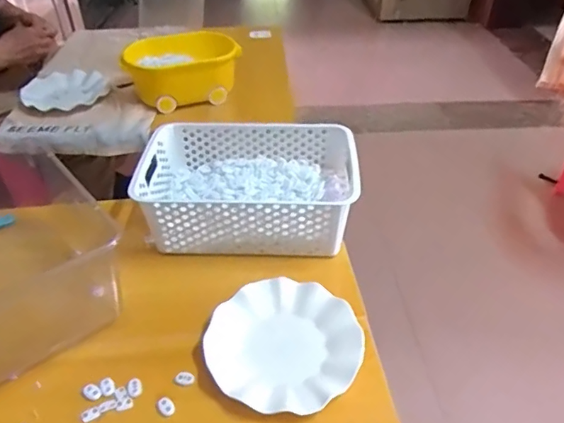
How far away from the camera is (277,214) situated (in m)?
0.660

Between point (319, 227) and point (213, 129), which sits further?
point (213, 129)

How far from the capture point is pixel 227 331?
60.0cm

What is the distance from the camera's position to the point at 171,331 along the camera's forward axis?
24.28 inches

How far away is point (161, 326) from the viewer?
0.622 m

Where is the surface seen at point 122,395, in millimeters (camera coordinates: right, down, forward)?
(-179, 206, 549)

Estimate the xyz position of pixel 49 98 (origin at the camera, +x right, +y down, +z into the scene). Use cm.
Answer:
(-50.5, -24.5, 108.3)

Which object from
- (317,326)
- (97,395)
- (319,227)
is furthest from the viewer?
(319,227)

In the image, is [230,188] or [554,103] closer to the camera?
[230,188]

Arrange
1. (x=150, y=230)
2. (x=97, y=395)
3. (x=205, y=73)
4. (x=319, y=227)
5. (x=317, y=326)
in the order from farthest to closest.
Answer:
(x=205, y=73)
(x=150, y=230)
(x=319, y=227)
(x=317, y=326)
(x=97, y=395)

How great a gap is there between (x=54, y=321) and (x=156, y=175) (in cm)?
27.1

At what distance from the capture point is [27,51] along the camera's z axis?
1191 millimetres

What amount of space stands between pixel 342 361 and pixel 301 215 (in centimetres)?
19.7

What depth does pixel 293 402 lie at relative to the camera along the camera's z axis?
0.530m

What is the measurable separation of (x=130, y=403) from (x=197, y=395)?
0.243ft

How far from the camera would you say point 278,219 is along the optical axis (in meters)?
0.668

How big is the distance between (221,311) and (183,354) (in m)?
0.069

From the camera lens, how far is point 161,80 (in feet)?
3.433

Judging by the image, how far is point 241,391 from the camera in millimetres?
529

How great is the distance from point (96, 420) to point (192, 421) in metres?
0.104

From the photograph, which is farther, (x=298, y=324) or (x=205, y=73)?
(x=205, y=73)

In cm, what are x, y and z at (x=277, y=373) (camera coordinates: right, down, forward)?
(-0.6, 18.9, 56.8)

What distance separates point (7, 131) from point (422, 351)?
1158 millimetres
